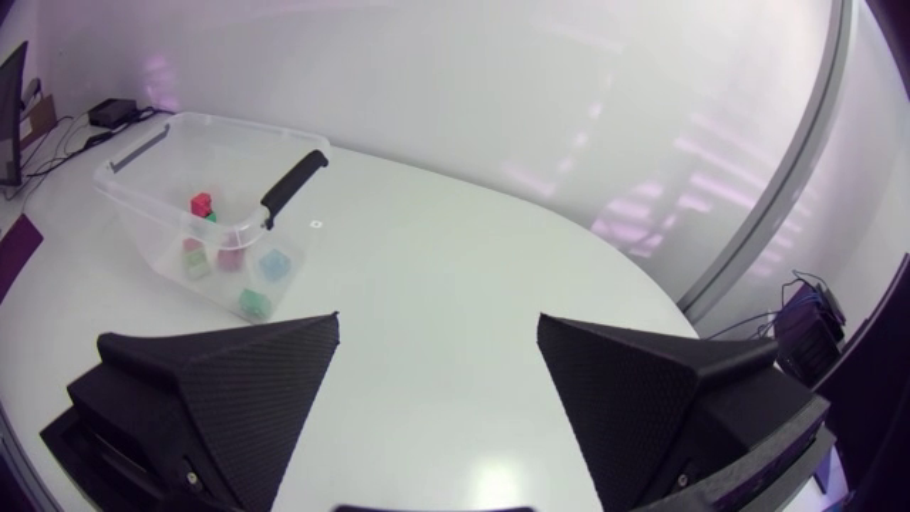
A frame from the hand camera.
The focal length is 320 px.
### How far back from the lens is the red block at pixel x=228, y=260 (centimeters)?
26.0

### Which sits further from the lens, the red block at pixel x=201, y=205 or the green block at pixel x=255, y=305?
red block

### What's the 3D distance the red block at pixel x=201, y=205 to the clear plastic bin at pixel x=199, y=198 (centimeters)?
1.6

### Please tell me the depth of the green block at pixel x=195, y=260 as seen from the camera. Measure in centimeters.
28.4

